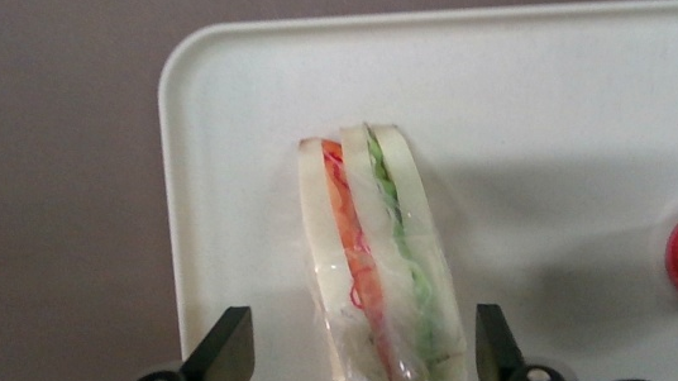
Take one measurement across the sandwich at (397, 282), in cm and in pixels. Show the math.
True size ≈ 4.9 cm
Edges: (315, 294), (449, 275)
Size in the image = sqrt((449 - 315)^2 + (294 - 275)^2) = 135 px
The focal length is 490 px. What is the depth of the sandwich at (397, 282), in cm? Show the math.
Distance = focal length * true size / size in the image = 490 * 4.9 / 135 = 17.8 cm
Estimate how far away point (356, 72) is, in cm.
23.0
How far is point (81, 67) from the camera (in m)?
0.238
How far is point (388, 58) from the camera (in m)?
0.229
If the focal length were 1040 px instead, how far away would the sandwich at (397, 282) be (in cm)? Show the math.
Distance = focal length * true size / size in the image = 1040 * 4.9 / 135 = 37.7 cm
